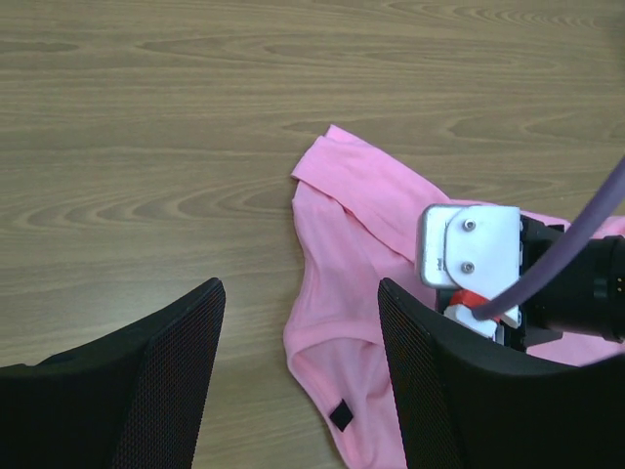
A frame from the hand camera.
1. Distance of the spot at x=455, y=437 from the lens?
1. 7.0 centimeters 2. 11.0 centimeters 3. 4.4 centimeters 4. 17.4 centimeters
1.
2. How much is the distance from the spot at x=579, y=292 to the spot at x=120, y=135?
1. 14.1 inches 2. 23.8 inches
1.
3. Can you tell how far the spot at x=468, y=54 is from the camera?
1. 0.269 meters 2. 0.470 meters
2.
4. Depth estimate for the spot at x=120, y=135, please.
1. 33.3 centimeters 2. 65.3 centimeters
1.
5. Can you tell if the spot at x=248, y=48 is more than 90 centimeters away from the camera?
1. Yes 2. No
2.
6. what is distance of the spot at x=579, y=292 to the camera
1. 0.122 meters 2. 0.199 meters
2.
